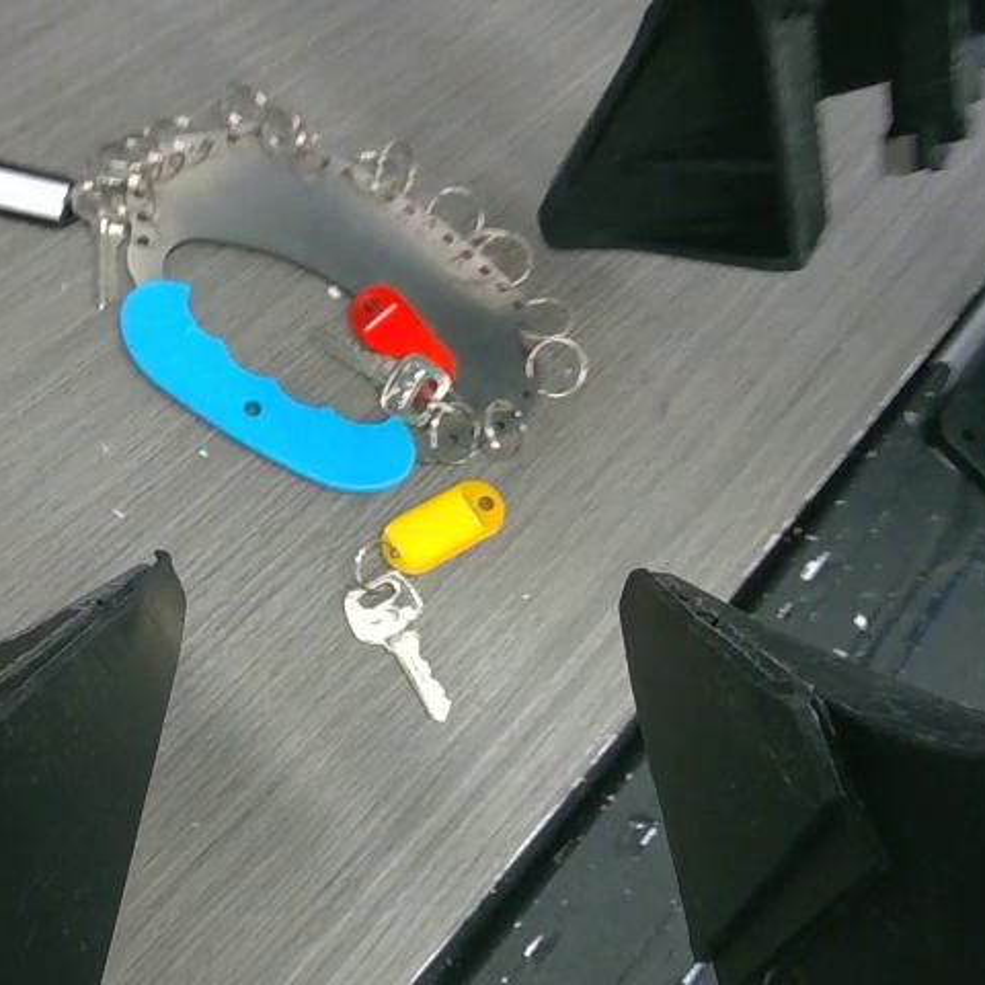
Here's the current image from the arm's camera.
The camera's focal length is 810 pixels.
Q: Suppose a robot labels objects in order along a horizontal pass, and the yellow key at (442, 526) gets a later label than the blue crescent tag at (249, 392). Did it start at the left or right?
A: left
Q: Dragging the mouse pointer from the yellow key at (442, 526) to the black tag at (9, 191) in this image, which way would it move, left or right?
A: left
Q: To tow the blue crescent tag at (249, 392) closer to the centre of the photo, which side of it should the rope be tied to, right or left?
A: right
